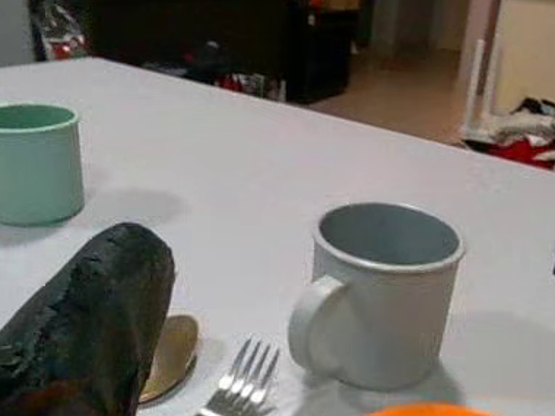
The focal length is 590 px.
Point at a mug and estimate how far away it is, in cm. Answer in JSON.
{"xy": [370, 317], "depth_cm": 29.1}
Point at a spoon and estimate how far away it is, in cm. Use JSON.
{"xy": [174, 355], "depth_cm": 32.2}
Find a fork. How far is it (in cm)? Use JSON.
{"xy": [232, 409], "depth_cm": 30.1}
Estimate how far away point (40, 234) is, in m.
0.45
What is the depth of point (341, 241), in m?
0.34
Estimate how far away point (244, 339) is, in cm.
35.2
